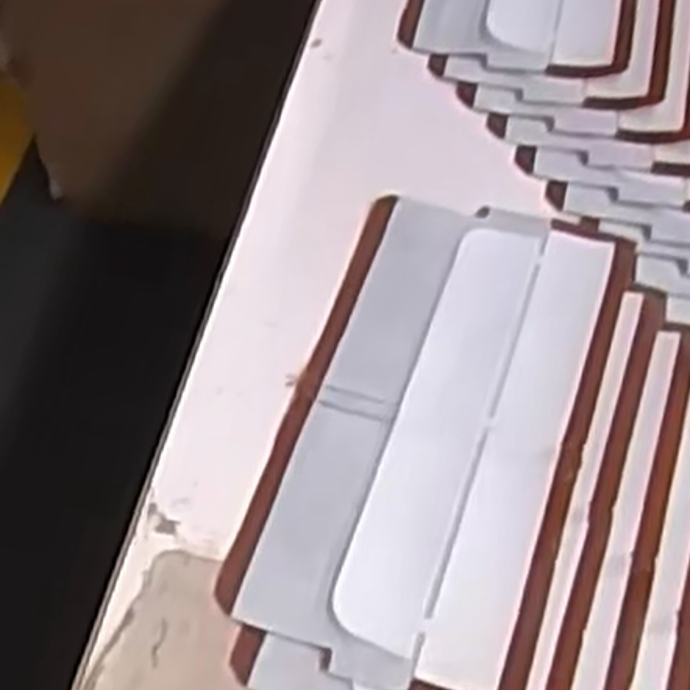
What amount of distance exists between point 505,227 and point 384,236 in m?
0.058

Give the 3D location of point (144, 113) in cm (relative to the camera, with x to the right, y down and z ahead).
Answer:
(-26.7, -30.9, 164.6)

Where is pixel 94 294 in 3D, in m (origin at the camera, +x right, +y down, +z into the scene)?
(-0.324, -0.066, 1.603)

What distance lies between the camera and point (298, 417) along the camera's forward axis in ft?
1.766

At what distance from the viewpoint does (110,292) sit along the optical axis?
5.241 feet

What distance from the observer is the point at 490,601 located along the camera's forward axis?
0.474 metres

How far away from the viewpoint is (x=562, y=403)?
52.4 cm

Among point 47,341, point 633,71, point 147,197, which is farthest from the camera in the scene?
point 147,197

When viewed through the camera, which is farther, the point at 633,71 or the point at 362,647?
the point at 633,71

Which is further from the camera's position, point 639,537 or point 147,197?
point 147,197

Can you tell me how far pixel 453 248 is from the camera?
592 mm

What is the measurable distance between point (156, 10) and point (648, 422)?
3.367 ft

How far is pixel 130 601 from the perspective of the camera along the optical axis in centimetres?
48.7

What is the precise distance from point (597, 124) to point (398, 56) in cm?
11.9

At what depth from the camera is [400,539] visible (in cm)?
49.8

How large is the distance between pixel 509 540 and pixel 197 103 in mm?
1183

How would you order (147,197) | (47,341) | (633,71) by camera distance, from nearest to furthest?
(633,71) < (47,341) < (147,197)

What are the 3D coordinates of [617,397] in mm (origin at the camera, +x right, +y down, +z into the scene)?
(116, 22, 533)

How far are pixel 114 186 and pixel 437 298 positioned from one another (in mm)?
1327

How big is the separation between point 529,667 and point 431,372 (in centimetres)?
13.8

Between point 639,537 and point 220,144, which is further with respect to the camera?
point 220,144

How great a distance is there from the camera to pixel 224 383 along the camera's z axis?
1.774 ft

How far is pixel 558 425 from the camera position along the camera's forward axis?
1.697 feet
